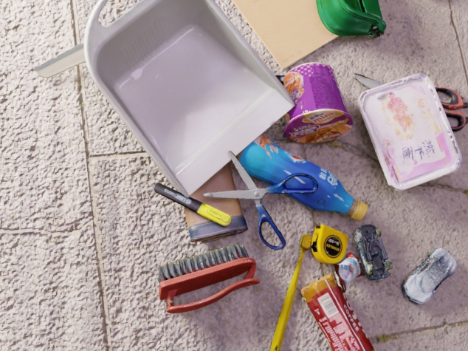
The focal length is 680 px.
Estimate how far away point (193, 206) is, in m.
0.99
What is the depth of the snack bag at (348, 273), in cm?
103.1
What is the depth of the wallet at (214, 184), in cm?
102.7
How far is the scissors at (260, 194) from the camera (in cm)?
101.1
